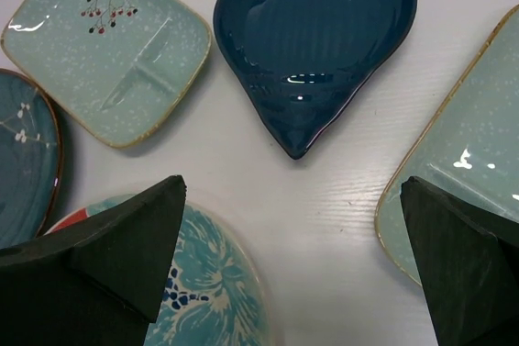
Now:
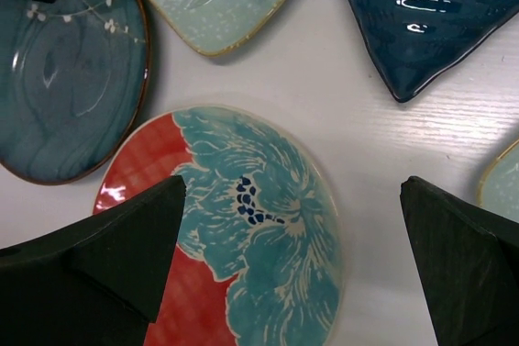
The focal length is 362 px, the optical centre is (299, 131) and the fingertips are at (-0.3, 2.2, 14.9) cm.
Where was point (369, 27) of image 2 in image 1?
[262, 103]
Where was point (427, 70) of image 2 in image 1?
[313, 129]
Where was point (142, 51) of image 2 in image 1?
[54, 154]
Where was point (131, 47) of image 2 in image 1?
[43, 152]
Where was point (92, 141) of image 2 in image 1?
out of view
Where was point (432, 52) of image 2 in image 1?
[315, 115]
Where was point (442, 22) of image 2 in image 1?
[321, 90]
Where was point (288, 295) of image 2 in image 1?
out of view
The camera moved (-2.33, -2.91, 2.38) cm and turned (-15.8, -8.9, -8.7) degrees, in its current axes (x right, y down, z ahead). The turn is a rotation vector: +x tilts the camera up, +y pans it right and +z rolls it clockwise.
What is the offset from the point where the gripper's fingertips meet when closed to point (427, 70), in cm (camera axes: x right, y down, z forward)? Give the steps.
In image 1: (313, 129)
Lens distortion: small
With the camera's turn undone = (313, 129) rotated by (15.8, 8.9, 8.7) degrees = (380, 32)
Shift in x = 380 − 427 = -47 px
Pixels from centre = 380 − 299 = 81 px
Depth = (focal length × move right − pixels from centre × move ahead) / shift = (362 × (-2.33) − 81 × 2.38) / (-47) = (-843.46 − 192.78) / (-47) = -1036.24 / (-47) = 22.0 cm
Right of the camera = (x − centre x) × depth / focal length = (427 − 299) × 22.0 / 362 = 7.8 cm
Down from the camera = (y − centre y) × depth / focal length = (70 − 131) × 22.0 / 362 = -3.7 cm
From the fingertips = (right, down, depth) − fingertips = (7.8, -3.7, 22.0) − (-0.3, 2.2, 14.9) = (8.1, -5.9, 7.1) cm
Between the fingers? no
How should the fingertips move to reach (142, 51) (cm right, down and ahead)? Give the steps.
In image 1: (54, 154)
Lens distortion: small
With the camera's turn undone = (54, 154) rotated by (15.8, 8.9, 8.7) degrees = (129, 24)
Shift in y = 24 − 51 = -27 px
Pixels from centre = 24 − 131 = -107 px
Depth = (focal length × move down − pixels from centre × move ahead) / shift = (362 × (-2.91) − (-107) × 2.38) / (-27) = (-1053.42 − (-254.66)) / (-27) = -798.76 / (-27) = 29.6 cm
Right of the camera = (x − centre x) × depth / focal length = (142 − 299) × 29.6 / 362 = -12.8 cm
Down from the camera = (y − centre y) × depth / focal length = (51 − 131) × 29.6 / 362 = -6.5 cm
From the fingertips = (right, down, depth) − fingertips = (-12.8, -6.5, 29.6) − (-0.3, 2.2, 14.9) = (-12.5, -8.7, 14.7) cm
Between the fingers? no
